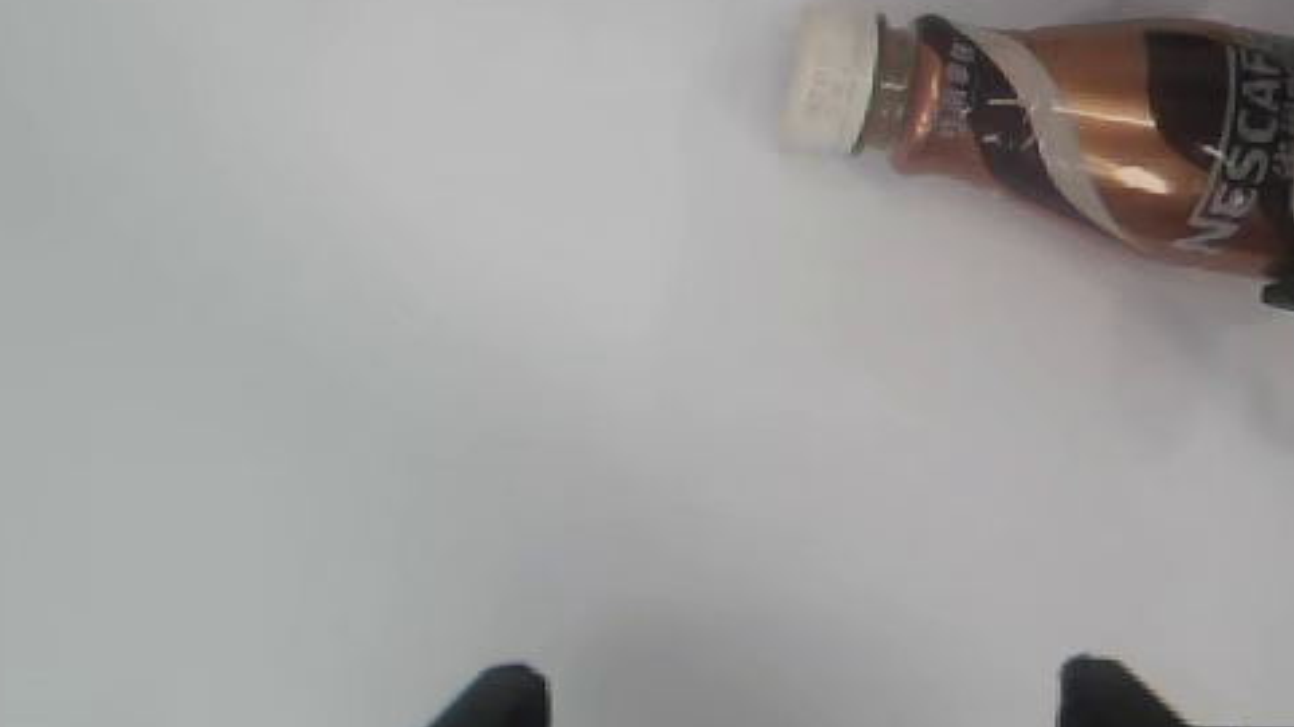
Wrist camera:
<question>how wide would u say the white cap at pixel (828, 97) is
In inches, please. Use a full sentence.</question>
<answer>Width-wise, the white cap at pixel (828, 97) comes in at 0.7 in.</answer>
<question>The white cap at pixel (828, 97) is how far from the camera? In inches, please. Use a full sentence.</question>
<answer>Looking through the camera, the white cap at pixel (828, 97) is about 12.0 in away.</answer>
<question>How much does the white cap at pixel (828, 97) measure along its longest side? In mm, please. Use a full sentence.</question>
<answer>The actual length of the white cap at pixel (828, 97) is close to 31 mm.</answer>
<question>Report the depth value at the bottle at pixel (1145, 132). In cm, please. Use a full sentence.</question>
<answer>The z-distance from the camera to the bottle at pixel (1145, 132) is 30.2 cm.</answer>
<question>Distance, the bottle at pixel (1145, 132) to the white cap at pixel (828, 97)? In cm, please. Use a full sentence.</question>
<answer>The 3D distance between the bottle at pixel (1145, 132) and the white cap at pixel (828, 97) comes to 7.3 cm.</answer>
